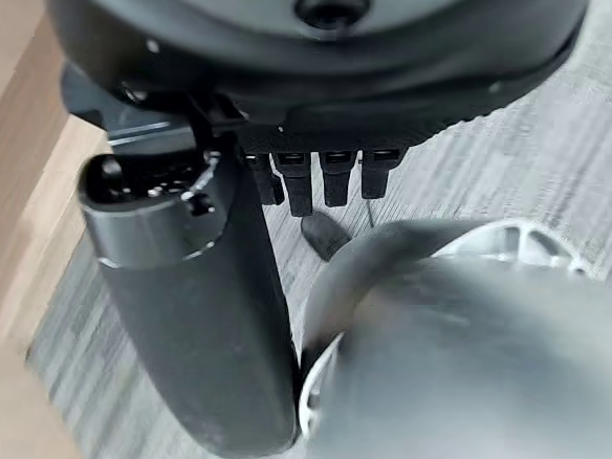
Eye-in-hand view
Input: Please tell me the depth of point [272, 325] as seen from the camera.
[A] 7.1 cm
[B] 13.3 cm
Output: [A] 7.1 cm
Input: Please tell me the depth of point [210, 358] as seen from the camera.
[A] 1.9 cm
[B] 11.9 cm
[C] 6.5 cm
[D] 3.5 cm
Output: [C] 6.5 cm
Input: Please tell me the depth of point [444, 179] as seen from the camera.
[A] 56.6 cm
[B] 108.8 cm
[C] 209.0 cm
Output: [A] 56.6 cm
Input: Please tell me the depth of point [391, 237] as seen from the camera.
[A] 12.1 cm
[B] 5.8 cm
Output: [A] 12.1 cm
